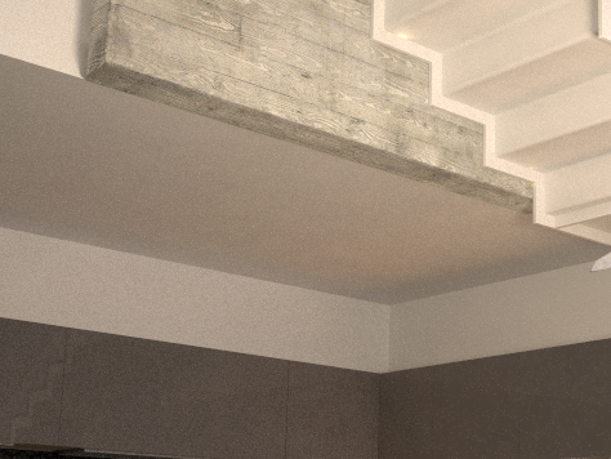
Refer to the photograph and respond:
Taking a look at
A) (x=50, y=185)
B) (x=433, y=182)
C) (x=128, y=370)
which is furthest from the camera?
(x=128, y=370)

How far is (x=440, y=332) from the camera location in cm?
641

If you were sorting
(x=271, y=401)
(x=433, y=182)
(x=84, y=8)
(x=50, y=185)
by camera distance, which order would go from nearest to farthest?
(x=84, y=8), (x=433, y=182), (x=50, y=185), (x=271, y=401)

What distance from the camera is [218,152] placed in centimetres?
432

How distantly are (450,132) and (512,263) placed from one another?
1491mm

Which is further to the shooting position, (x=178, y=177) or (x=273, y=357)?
(x=273, y=357)

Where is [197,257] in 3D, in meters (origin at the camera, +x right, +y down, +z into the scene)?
(-0.54, 0.14, 5.86)

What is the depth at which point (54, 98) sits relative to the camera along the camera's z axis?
3.89 metres

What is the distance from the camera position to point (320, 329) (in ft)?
21.2

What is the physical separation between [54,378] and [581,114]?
8.33ft

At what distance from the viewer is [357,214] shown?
5.01 m

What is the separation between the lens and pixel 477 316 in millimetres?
6192

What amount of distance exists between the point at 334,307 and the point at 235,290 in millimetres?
673

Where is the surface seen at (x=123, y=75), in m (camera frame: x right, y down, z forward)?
(-0.56, -0.47, 3.66)

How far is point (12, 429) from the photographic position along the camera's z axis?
16.2ft

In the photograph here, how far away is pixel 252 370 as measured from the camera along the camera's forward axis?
18.7 feet

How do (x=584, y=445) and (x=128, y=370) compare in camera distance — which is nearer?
(x=584, y=445)

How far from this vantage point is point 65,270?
18.4 ft

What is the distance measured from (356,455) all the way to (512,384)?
1.05 metres

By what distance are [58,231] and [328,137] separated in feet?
6.23

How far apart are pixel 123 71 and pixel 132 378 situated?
206 cm

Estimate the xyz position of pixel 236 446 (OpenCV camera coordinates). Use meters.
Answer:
(-0.34, 1.06, 5.57)

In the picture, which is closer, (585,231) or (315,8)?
(315,8)
